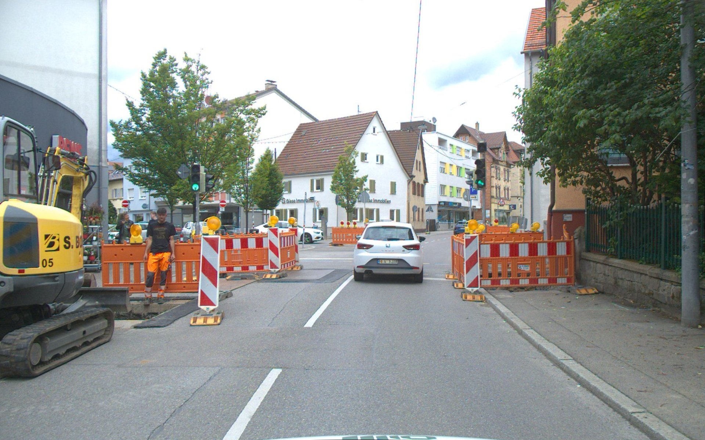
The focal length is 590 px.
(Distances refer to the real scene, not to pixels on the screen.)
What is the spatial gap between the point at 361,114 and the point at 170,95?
106 ft

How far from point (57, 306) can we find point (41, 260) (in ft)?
6.05

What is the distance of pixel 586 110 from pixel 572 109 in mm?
752

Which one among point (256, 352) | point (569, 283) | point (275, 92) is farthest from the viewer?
point (275, 92)

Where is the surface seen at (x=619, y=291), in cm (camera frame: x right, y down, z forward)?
(491, 134, 1116)

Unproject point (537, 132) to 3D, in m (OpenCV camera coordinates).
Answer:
(3.86, -1.71, 12.74)

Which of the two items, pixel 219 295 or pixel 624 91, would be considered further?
pixel 219 295

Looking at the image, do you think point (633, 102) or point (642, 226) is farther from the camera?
point (642, 226)

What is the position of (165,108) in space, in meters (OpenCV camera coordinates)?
(-7.76, -4.14, 23.89)

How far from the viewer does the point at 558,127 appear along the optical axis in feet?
33.1

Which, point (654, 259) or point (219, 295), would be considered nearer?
point (654, 259)

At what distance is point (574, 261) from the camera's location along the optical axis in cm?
1405

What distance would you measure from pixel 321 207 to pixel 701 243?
124ft

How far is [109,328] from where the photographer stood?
759cm

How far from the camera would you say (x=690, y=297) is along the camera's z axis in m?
8.17

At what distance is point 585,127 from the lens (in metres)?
10.0

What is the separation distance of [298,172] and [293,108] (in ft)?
30.9

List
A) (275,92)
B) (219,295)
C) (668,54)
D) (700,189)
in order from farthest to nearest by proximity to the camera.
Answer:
(275,92) > (219,295) > (668,54) > (700,189)

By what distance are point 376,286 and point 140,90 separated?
54.3 ft

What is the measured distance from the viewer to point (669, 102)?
364 inches

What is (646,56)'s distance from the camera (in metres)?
9.23

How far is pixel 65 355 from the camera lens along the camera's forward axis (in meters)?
6.49

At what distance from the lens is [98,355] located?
6.84 m
